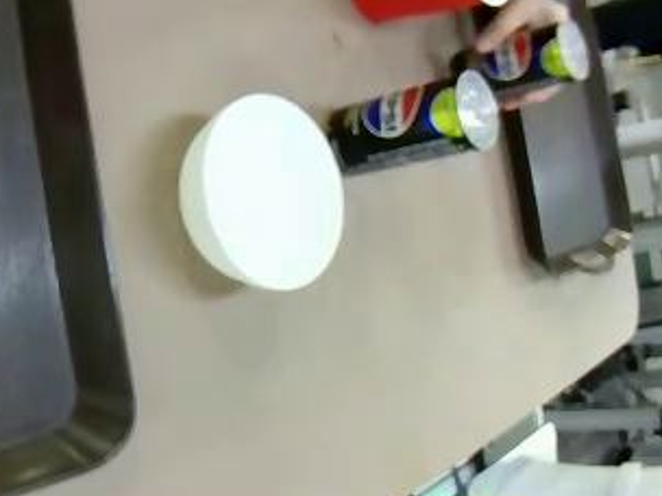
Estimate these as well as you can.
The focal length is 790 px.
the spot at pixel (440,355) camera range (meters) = 0.650
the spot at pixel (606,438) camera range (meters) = 2.708
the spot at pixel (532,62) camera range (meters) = 0.623
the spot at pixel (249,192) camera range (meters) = 0.434
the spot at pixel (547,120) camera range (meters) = 0.878
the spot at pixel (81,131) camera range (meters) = 0.378
